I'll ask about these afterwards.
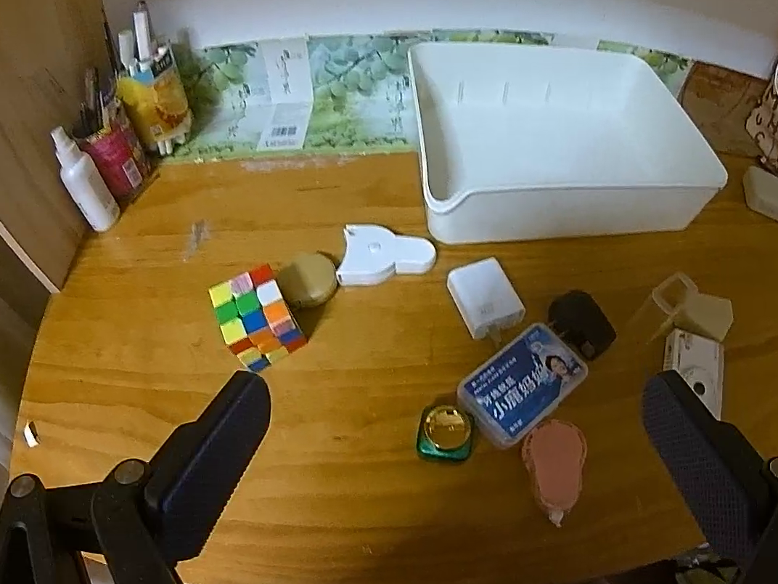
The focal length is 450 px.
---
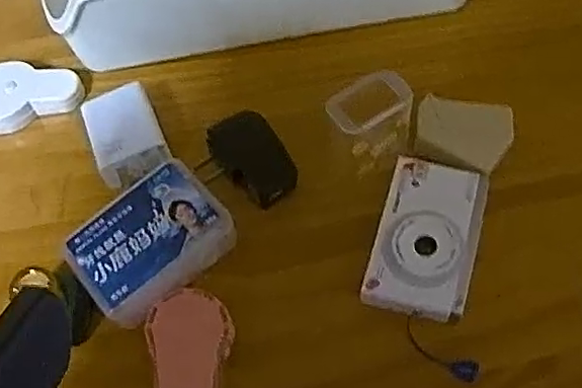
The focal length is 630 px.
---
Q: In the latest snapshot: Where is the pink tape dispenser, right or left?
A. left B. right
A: A
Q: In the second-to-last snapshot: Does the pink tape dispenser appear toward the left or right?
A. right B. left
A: A
